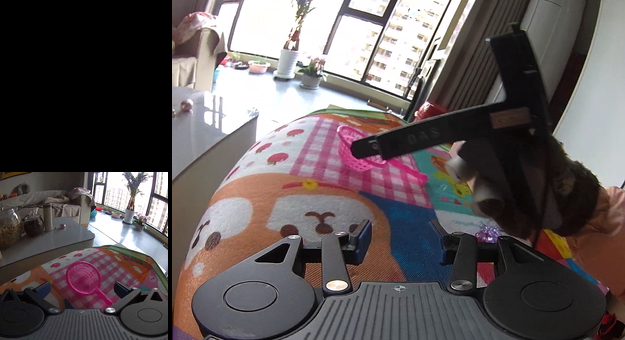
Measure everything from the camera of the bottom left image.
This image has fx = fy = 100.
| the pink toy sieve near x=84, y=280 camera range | 9 inches |
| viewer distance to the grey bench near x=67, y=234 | 28 inches |
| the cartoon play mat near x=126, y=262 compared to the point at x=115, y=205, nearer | the cartoon play mat near x=126, y=262 |
